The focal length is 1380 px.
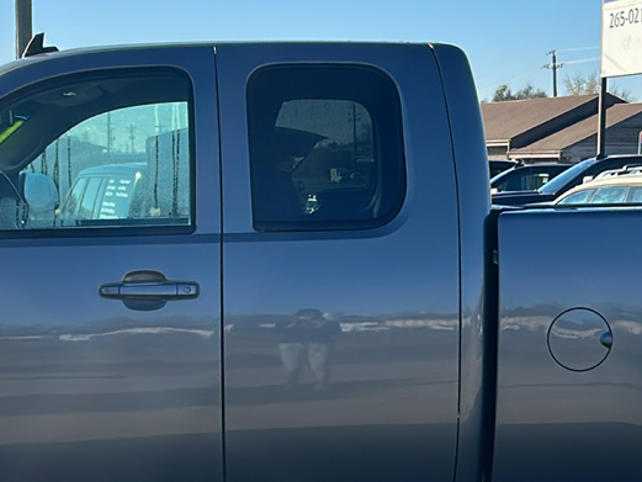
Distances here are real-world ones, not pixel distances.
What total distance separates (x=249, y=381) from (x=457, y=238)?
2.69 ft

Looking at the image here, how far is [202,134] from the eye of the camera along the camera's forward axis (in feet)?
15.1

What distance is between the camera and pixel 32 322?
4.40 metres

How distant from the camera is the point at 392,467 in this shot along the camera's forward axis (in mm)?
4541

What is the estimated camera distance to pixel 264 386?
443 cm

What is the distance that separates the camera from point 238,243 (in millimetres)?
4472

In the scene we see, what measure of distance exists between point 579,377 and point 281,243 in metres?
1.06

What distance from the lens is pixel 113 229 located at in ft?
14.8

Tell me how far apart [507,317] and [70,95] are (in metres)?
1.63

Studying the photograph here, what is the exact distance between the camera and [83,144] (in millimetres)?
4642

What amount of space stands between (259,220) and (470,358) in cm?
82

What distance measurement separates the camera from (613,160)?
2310 cm

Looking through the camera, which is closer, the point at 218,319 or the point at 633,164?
the point at 218,319

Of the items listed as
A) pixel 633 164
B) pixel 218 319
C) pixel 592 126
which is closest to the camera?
pixel 218 319

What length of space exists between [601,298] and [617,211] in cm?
30

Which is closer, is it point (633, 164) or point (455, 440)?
point (455, 440)

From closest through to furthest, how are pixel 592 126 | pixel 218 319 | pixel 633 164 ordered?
1. pixel 218 319
2. pixel 633 164
3. pixel 592 126

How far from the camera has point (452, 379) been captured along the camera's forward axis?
4.46 meters

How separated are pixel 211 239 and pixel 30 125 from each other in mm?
752

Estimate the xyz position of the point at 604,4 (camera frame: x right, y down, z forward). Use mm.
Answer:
(7094, -5896, 35221)

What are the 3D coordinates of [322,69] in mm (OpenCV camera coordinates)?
(3, -578, 4731)

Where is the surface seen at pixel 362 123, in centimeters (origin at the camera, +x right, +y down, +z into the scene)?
(14, -39, 466)

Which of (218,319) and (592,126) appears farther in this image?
(592,126)
